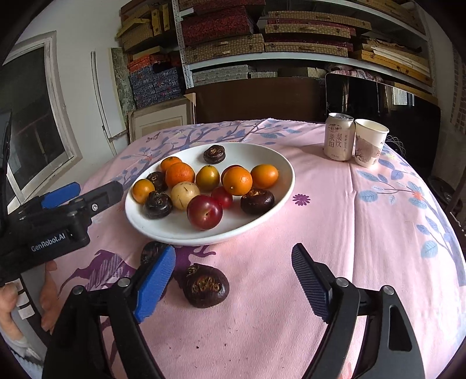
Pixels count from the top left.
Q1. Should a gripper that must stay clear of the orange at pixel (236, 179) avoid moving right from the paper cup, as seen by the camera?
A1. no

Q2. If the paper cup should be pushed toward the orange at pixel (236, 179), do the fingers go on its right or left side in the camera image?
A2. right

